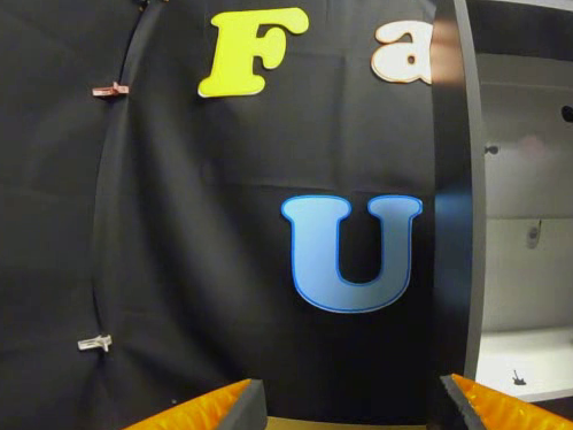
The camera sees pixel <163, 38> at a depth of 955 mm.
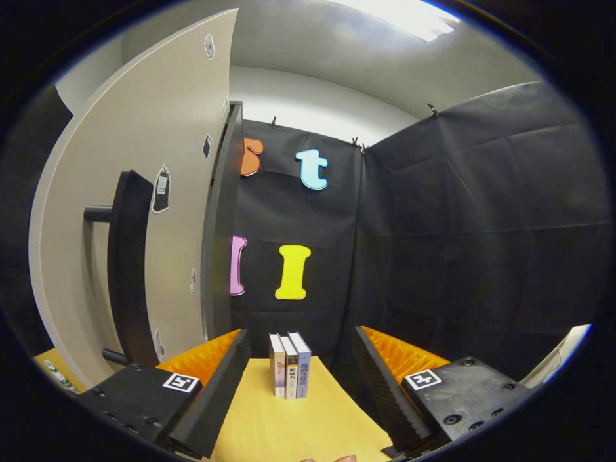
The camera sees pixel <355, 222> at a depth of 1179 mm.
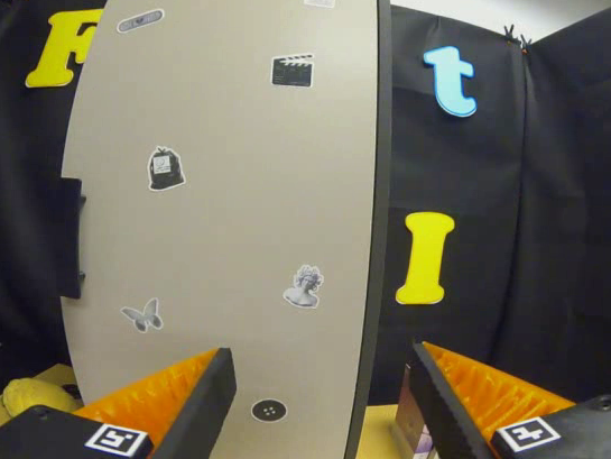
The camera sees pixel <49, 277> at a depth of 750 mm.
